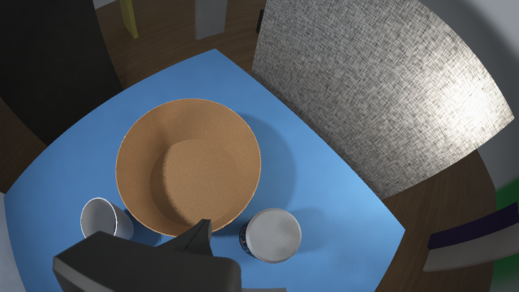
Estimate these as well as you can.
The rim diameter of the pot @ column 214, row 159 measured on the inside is 0.221 meters.
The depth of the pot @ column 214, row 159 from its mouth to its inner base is 0.101 meters.
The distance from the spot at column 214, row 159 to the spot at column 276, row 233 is 0.203 meters.
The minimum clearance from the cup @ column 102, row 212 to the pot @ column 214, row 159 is 0.024 meters.
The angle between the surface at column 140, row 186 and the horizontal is 71°.
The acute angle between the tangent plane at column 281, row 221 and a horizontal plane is 0°.
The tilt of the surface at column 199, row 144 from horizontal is 0°.
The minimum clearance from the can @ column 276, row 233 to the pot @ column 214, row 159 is 0.015 meters.
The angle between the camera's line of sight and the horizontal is 59°.
